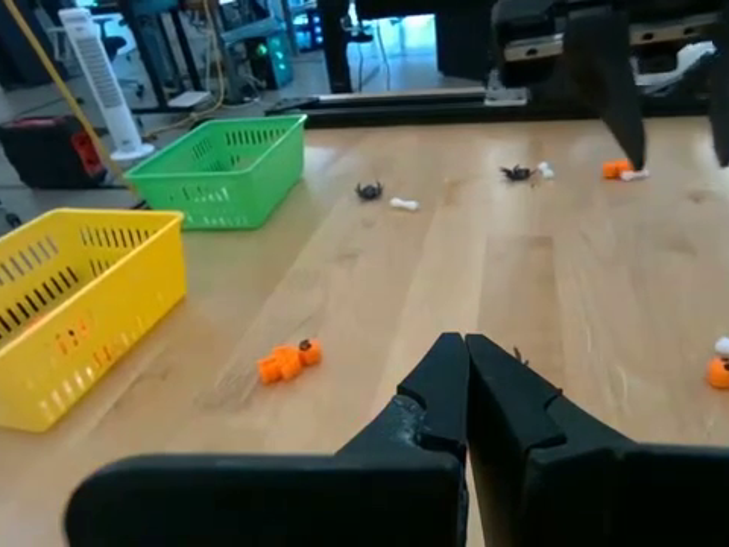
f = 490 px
<question>What's the camera depth reading for the orange trinket seen at (287, 360)?</question>
<answer>about 26.6 centimetres</answer>
<question>Say the depth of point (409, 192).</question>
<answer>about 44.6 centimetres</answer>
<question>how far away is point (631, 324) from the camera in this shot</question>
<answer>about 25.9 centimetres</answer>
<question>How far does the camera sit from point (491, 243)?</question>
<answer>about 35.2 centimetres</answer>
<question>What distance separates point (283, 421) from the camera?</question>
<answer>about 24.3 centimetres</answer>
<question>depth from camera for point (553, 306)</question>
<answer>about 28.3 centimetres</answer>
